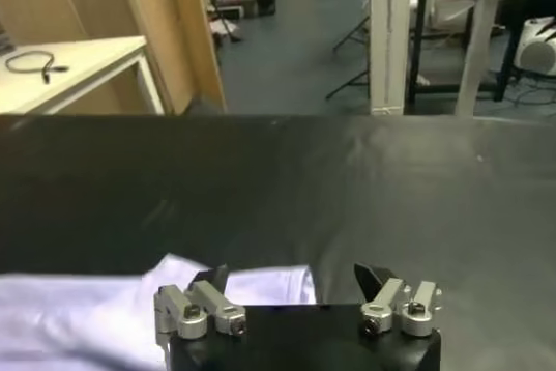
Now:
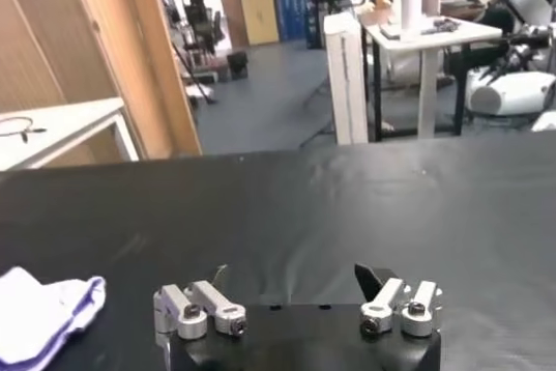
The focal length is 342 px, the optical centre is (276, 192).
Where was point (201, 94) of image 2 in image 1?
[225, 31]
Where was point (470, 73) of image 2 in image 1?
[526, 24]
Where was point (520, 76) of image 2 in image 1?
out of view
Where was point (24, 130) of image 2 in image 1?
[45, 67]
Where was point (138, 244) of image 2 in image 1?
[162, 214]
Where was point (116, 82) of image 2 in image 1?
[138, 14]
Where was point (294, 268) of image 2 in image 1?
[328, 262]
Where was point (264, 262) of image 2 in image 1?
[296, 251]
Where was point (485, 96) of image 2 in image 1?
[537, 53]
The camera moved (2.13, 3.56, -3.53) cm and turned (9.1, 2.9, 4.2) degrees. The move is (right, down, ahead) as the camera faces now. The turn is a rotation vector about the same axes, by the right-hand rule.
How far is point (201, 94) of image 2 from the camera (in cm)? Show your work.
Same point in image 1: (225, 31)
Lens distortion: small
Corrected for the turn = (225, 31) rotated by (-9.1, -2.9, -4.2) degrees = (201, 97)
Parallax in y = 97 - 94 = 3 px, too small to triangulate
Depth by eye ≈ 431.0 cm
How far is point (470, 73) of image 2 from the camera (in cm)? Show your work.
Same point in image 1: (526, 24)
Lens distortion: small
Corrected for the turn = (526, 24) rotated by (-9.1, -2.9, -4.2) degrees = (476, 76)
Parallax in x = 476 - 470 = 6 px, too small to triangulate
Depth by eye ≈ 248.7 cm
